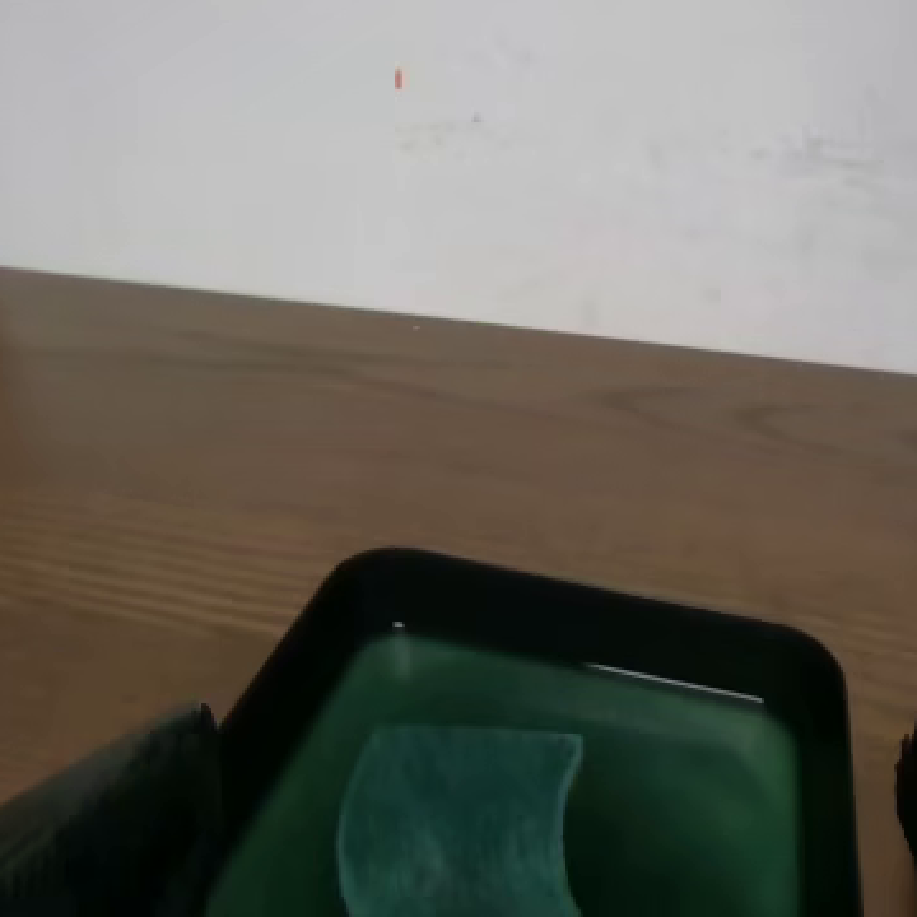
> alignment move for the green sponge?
0.032 m to the left / 0.124 m down
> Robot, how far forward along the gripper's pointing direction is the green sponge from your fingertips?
0.107 m
